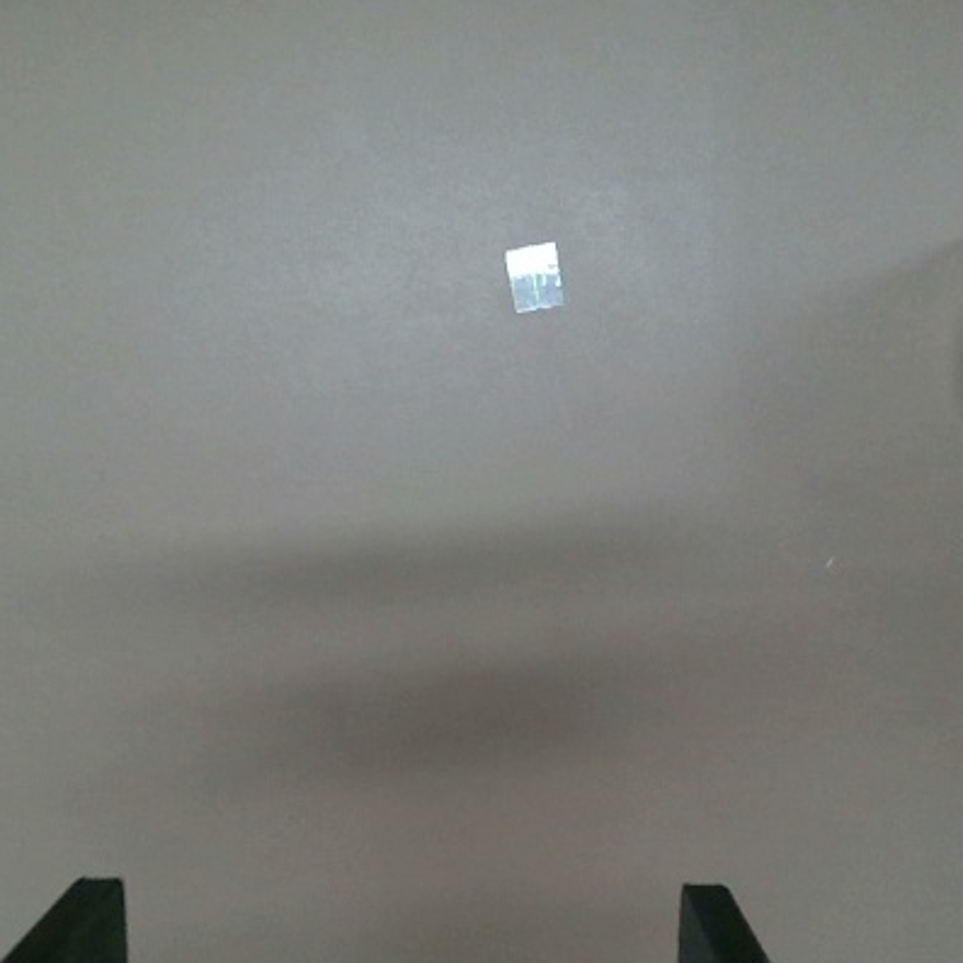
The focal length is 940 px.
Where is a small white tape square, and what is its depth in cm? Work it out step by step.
Location: (532, 277)
Edge pixels: (529, 245), (540, 312)
Span in pixels = √((540 - 529)² + (312 - 245)²) = 68 px
Physical span ≈ 3.2 cm
Distance from the camera = focal length × physical span / span in pixels = 940 × 3.2 / 68 = 44.2 cm
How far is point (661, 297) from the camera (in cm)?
45.8
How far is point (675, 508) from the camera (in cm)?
48.0
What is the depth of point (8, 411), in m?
0.469
